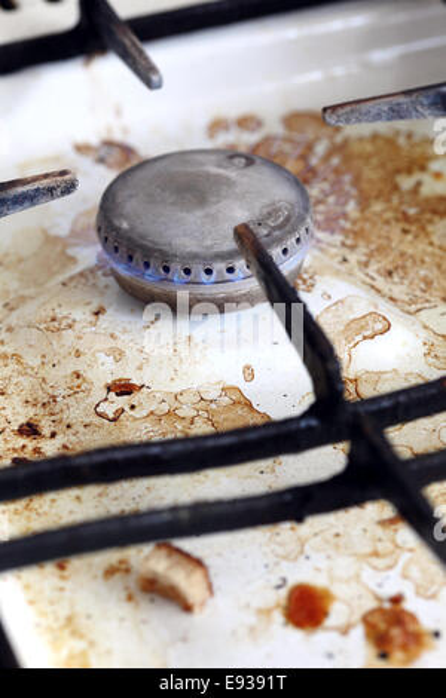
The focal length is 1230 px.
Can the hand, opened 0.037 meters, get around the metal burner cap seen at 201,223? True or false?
False
